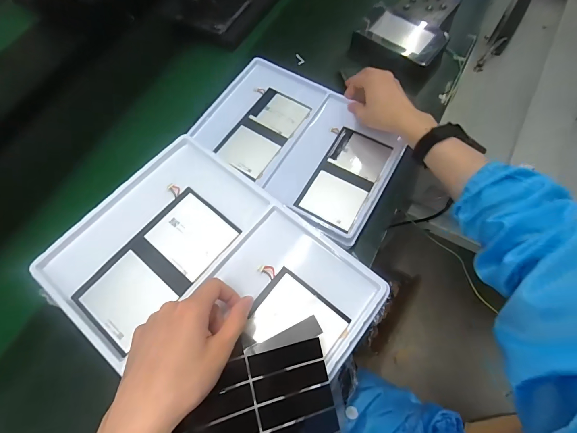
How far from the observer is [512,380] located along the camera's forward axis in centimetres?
27.4

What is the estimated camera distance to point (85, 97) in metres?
0.704

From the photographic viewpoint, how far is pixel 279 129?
0.547 m

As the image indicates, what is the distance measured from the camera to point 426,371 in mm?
1065

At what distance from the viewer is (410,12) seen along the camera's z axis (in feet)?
2.120

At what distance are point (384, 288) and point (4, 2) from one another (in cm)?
107.9

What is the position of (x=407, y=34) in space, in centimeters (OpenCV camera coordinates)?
(23.5, -35.9, 62.7)

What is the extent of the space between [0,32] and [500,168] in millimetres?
1111

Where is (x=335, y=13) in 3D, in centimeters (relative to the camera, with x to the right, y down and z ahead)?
(10.4, -44.8, 70.2)

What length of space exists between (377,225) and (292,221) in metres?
0.180

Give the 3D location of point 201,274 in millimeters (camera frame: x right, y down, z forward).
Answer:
(-96, 64, 352)

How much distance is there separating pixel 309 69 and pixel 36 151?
0.580 m

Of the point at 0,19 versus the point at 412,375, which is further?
the point at 412,375

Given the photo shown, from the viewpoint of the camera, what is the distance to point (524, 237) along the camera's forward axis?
32.9 cm

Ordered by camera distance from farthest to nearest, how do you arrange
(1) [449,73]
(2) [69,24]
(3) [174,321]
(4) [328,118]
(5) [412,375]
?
(5) [412,375] > (2) [69,24] > (1) [449,73] > (4) [328,118] > (3) [174,321]

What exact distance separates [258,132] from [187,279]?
296 millimetres

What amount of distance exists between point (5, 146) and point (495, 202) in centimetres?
83.1

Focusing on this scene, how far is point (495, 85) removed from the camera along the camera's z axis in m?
0.661

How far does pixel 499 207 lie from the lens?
1.152 ft

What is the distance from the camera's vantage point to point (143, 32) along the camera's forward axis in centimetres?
72.0

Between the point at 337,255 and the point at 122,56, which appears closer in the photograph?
the point at 337,255

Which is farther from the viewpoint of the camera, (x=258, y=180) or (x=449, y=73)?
(x=449, y=73)

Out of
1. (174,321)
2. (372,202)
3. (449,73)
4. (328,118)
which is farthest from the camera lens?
(449,73)
